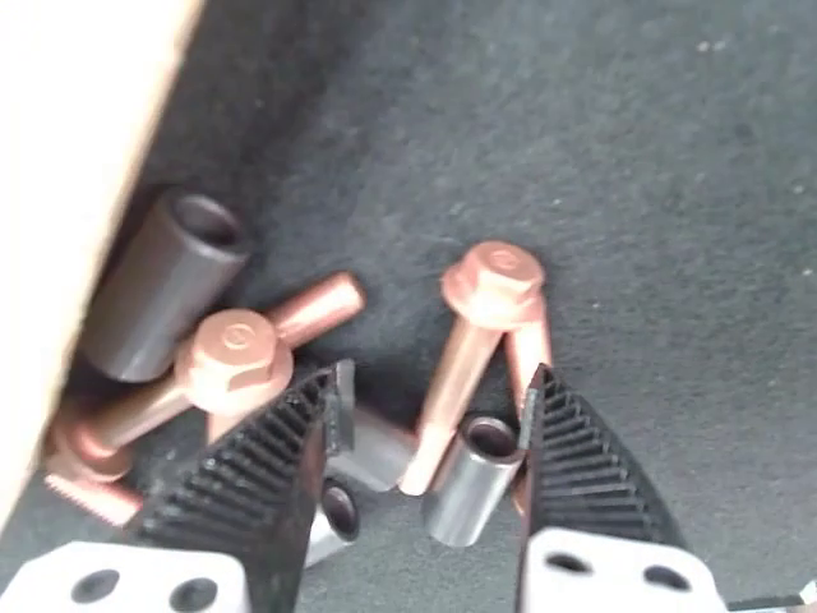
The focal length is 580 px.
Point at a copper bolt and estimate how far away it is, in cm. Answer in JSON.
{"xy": [234, 367], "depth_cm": 10.8}
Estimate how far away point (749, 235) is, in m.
0.12
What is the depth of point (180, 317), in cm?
10.7
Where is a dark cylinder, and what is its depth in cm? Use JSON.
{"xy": [188, 249], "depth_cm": 9.8}
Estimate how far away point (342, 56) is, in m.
0.10
